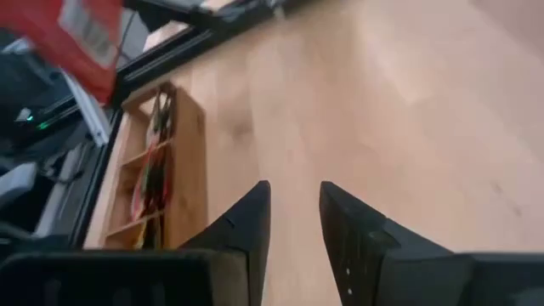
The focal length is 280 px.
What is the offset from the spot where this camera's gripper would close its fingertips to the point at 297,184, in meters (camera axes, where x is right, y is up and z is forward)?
(0.012, -0.009, 0.127)

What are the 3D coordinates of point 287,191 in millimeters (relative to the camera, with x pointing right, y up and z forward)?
(14, -34, 237)

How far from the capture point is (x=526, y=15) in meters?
0.224

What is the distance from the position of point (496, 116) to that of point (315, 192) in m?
0.140

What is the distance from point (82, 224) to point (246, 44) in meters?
0.319

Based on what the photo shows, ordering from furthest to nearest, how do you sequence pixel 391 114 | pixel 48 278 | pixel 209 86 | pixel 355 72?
pixel 209 86 → pixel 355 72 → pixel 391 114 → pixel 48 278

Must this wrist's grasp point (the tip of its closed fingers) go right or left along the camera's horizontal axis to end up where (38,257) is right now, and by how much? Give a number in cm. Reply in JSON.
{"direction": "left", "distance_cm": 4.0}

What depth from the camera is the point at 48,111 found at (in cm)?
53.4

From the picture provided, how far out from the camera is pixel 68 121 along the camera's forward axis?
512mm

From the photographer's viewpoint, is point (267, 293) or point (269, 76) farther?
point (269, 76)

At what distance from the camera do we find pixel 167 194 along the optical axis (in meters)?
0.222

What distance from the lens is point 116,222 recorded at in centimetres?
24.6

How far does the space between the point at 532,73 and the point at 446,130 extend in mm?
71

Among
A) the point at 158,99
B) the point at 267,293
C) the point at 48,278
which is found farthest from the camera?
the point at 158,99

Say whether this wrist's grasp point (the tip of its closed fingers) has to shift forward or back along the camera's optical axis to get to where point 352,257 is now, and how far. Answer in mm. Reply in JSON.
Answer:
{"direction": "back", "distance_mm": 34}

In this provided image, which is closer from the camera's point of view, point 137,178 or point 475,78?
point 475,78

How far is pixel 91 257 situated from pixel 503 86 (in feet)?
0.866

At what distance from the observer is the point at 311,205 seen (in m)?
0.220

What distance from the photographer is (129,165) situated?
27.9 centimetres

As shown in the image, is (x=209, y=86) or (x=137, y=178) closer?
(x=137, y=178)

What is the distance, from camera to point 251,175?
0.868 ft

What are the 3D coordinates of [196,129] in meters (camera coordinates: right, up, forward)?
(-0.083, 0.025, 0.310)

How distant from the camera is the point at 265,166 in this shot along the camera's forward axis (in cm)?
26.3

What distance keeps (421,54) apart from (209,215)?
246mm

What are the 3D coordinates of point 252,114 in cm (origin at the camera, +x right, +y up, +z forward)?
(-2.1, 4.3, 31.1)

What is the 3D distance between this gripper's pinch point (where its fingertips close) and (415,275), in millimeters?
63

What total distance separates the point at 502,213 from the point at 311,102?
0.176 meters
